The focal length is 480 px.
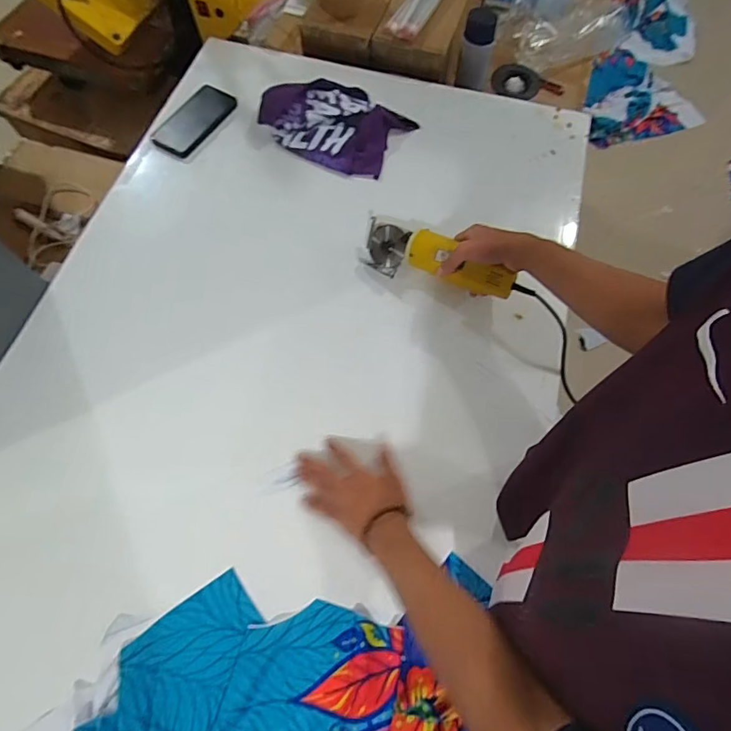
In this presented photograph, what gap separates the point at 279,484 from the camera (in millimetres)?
660

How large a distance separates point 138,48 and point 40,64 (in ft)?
0.908

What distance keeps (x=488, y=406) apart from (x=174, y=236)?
556 millimetres

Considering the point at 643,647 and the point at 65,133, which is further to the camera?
the point at 65,133

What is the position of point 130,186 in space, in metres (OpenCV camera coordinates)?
(-0.382, -0.296, 0.811)

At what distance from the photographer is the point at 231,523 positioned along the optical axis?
0.641 meters

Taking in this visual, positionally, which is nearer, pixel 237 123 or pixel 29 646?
pixel 29 646

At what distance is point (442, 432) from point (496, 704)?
364mm

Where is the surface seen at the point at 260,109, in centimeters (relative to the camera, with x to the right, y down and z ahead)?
(-18.5, -45.9, 86.2)

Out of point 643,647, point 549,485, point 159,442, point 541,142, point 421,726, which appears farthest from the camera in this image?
point 541,142

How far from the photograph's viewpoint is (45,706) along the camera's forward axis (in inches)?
22.62

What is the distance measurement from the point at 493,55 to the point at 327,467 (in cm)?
88.6

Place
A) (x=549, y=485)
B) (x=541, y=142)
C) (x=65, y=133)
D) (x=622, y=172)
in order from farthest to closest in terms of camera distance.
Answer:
(x=622, y=172) → (x=65, y=133) → (x=541, y=142) → (x=549, y=485)

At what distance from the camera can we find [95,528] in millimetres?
646

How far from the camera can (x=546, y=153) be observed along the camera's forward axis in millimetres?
862

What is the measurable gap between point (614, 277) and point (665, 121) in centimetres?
178.5

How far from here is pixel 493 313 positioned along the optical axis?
0.731 meters

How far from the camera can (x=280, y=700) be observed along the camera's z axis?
1.861ft

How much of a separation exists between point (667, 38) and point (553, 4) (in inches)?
49.26

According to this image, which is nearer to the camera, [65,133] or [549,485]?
[549,485]

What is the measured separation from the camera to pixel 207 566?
0.624 metres

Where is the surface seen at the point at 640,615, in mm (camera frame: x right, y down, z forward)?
(148, 133, 254)

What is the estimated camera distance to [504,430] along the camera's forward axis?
67.0 centimetres
